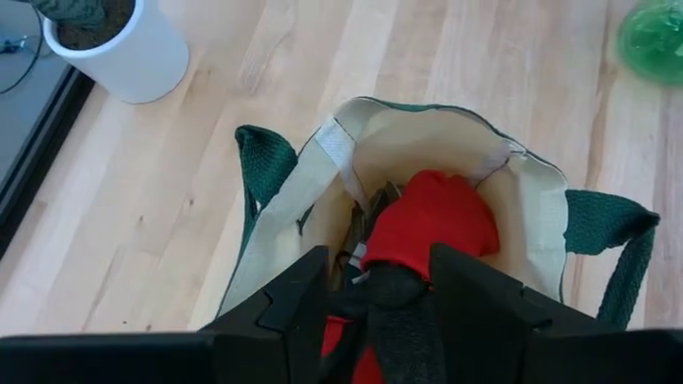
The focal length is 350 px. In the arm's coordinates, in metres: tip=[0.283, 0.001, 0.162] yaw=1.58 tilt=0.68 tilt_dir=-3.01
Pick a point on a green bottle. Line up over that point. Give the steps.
Green bottle: at (651, 32)
Spot straight below the gripper: (379, 289)
Offset right in the image ≈ 0.221 m
Offset up in the image ≈ 0.192 m
Image right, in the arm's axes = (cos(yaw), sin(yaw)) = (cos(1.58), sin(1.58)) = (-0.009, 1.000)
Image up, in the arm's axes = (-sin(yaw), cos(yaw)) = (-1.000, -0.009)
Move = offset right × image right + offset up × image up = 0.221 × (-0.009, 1.000) + 0.192 × (-1.000, -0.009) = (-0.194, 0.219) m
Target = tip + move = (0.283, 0.001) + (-0.194, 0.219) = (0.089, 0.220) m
Distance to move = √((-0.194)² + 0.219²) = 0.293 m
Lined up before the move (within 0.02 m)? 0.293 ≥ 0.02, so no
